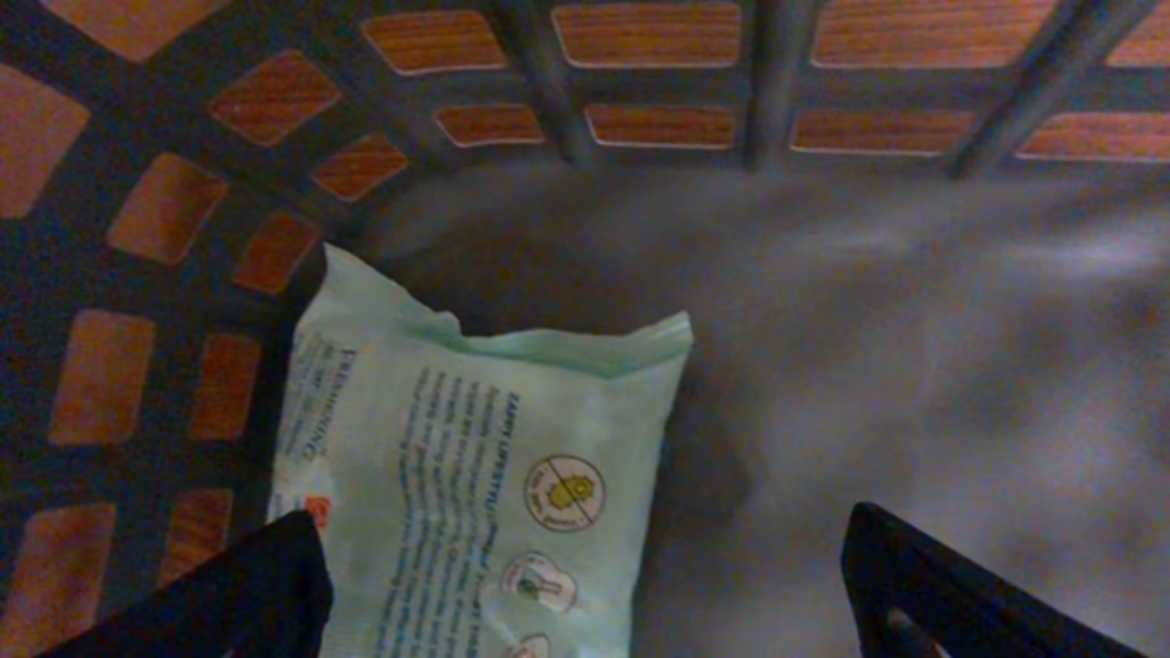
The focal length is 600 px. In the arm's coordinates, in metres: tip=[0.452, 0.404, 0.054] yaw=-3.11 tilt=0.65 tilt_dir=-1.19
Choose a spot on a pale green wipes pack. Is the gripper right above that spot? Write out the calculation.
Pale green wipes pack: at (478, 485)
Going straight down, the gripper lands at: (589, 534)
Error right in the image ≈ -0.018 m
Error up in the image ≈ 0.009 m
Image right, in the arm's axes = (cos(yaw), sin(yaw)) = (cos(-3.11), sin(-3.11)) = (-1.000, -0.032)
Image up, in the arm's axes = (-sin(yaw), cos(yaw)) = (0.032, -1.000)
Move = error right × image right + error up × image up = -0.018 × (-1.000, -0.032) + 0.009 × (0.032, -1.000) = (0.018, -0.008) m
Target = tip + move = (0.452, 0.404) + (0.018, -0.008) = (0.470, 0.396) m
Distance to move = √(0.018² + (-0.008)²) = 0.01970 m
Lined up (within 0.02 m)? 0.01970 < 0.02, so yes
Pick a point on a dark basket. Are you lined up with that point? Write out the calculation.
Dark basket: at (878, 291)
Going straight down, the gripper lands at: (589, 534)
Error right in the image ≈ 0.052 m
Error up in the image ≈ 0.044 m
Image right, in the arm's axes = (cos(yaw), sin(yaw)) = (cos(-3.11), sin(-3.11)) = (-1.000, -0.032)
Image up, in the arm's axes = (-sin(yaw), cos(yaw)) = (0.032, -1.000)
Move = error right × image right + error up × image up = 0.052 × (-1.000, -0.032) + 0.044 × (0.032, -1.000) = (-0.051, -0.046) m
Target = tip + move = (0.452, 0.404) + (-0.051, -0.046) = (0.401, 0.358) m
Distance to move = √((-0.051)² + (-0.046)²) = 0.069 m
Lined up (within 0.02 m)? 0.069 ≥ 0.02, so no
